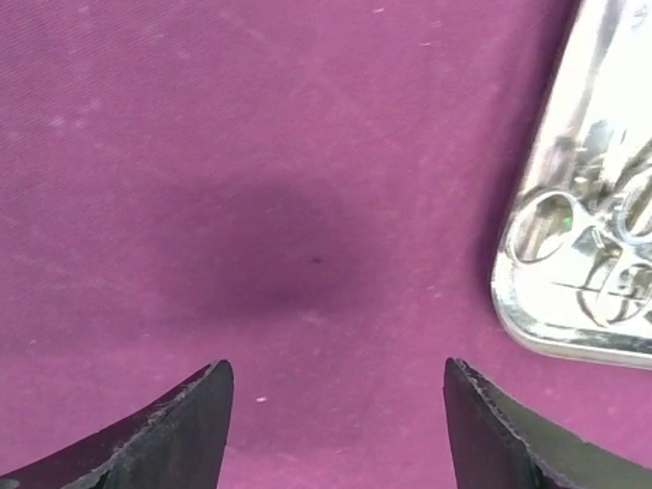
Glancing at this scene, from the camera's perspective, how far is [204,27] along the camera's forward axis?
0.150 m

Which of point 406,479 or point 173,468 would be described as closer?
point 173,468

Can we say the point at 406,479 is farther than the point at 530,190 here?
Yes

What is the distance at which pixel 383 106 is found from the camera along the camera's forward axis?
0.163 m

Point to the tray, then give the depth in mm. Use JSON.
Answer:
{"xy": [525, 327], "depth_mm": 187}

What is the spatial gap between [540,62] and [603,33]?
2.0 cm

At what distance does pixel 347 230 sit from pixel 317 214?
0.011m

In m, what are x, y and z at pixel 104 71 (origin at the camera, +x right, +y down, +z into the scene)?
(-0.058, -0.045, 0.150)

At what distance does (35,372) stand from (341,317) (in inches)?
3.77

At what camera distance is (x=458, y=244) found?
0.590ft

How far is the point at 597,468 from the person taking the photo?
0.072 m

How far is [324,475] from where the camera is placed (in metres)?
0.200

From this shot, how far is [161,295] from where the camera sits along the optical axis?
0.171 meters

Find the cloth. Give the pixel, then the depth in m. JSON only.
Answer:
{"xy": [192, 102], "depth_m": 0.156}

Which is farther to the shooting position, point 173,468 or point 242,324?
point 242,324

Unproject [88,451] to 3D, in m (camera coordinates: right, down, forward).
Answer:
(-0.038, 0.033, 0.088)

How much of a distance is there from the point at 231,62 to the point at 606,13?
11.0 cm

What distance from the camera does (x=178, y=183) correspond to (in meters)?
0.162

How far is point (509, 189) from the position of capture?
176 millimetres
